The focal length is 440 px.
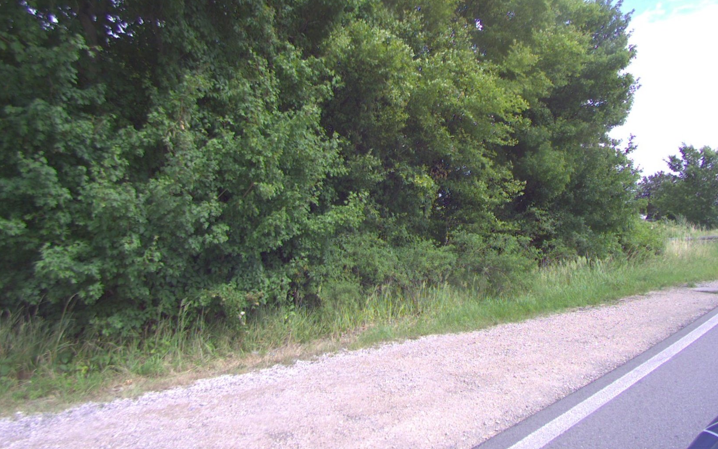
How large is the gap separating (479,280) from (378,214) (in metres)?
2.69

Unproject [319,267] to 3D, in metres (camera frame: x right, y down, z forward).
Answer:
(-0.69, 0.71, 7.67)

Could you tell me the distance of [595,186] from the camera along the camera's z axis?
12.0 meters

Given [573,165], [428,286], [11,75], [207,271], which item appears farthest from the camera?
[573,165]

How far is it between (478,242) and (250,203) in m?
5.33

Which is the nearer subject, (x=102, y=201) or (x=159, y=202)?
(x=102, y=201)

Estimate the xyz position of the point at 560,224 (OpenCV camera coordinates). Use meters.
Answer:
(5.80, 0.00, 12.50)

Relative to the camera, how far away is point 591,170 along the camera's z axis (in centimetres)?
1269

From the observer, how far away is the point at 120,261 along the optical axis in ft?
16.0

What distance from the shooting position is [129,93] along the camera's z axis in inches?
250

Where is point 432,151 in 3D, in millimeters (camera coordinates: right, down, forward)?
(1627, -1546, 9641)

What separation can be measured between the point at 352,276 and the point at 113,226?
4.67 meters

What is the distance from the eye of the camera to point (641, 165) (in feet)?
41.6

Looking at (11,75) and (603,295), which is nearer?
(11,75)

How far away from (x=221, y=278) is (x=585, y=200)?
1054 cm

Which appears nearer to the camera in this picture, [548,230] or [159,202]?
[159,202]

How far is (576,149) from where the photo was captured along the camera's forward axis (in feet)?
40.7

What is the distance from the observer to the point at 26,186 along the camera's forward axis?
4530 millimetres

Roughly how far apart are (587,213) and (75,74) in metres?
12.6

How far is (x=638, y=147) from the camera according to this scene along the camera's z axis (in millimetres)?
13597

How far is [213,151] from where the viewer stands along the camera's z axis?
18.1 feet

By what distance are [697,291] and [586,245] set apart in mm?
3560

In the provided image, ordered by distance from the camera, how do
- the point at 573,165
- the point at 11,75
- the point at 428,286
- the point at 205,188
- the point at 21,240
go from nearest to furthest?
the point at 11,75, the point at 21,240, the point at 205,188, the point at 428,286, the point at 573,165
